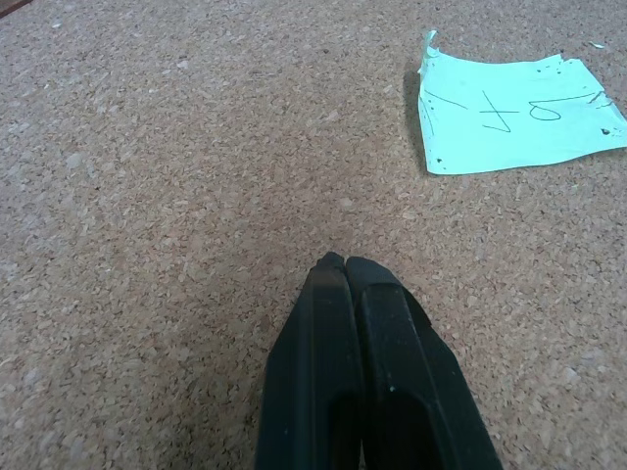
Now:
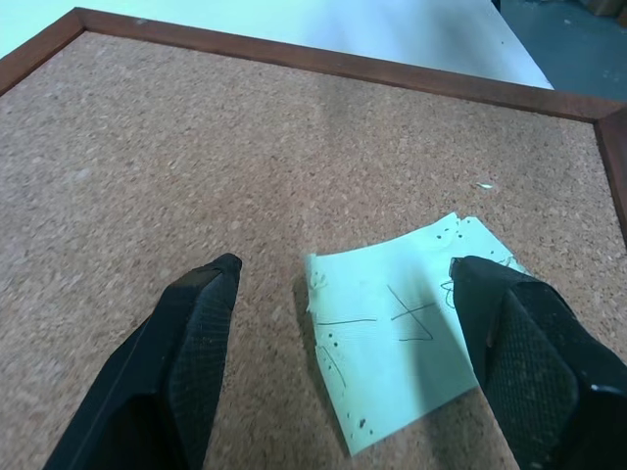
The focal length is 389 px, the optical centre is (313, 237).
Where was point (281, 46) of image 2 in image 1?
out of view
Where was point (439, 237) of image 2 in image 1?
[539, 71]
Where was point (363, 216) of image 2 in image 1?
[475, 45]
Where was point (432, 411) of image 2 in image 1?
[496, 172]
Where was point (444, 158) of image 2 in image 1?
[564, 19]
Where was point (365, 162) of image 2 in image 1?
[488, 8]
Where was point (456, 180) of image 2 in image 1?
[569, 37]
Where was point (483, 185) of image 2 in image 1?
[595, 45]
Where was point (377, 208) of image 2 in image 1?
[489, 42]
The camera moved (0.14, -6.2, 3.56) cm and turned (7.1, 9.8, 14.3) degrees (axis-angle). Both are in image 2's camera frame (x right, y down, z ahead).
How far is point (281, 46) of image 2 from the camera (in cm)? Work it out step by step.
Same point in image 1: out of view, so can't triangulate
Depth ~ 20.2 cm
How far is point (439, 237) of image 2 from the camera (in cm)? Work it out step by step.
Same point in image 1: (539, 71)
Lens distortion: small
Corrected for the turn = (539, 71) rotated by (-7.1, -9.8, -14.3) degrees = (414, 98)
Parallax in y = 98 - 237 = -139 px
Pixels from centre = 98 - 237 = -139 px
Depth = (focal length * move down - pixels from centre * move ahead) / parallax = (389 * (-6.2) - (-139) * 3.56) / (-139) = (-2411.8 - (-494.84)) / (-139) = -1916.96 / (-139) = 13.8 cm
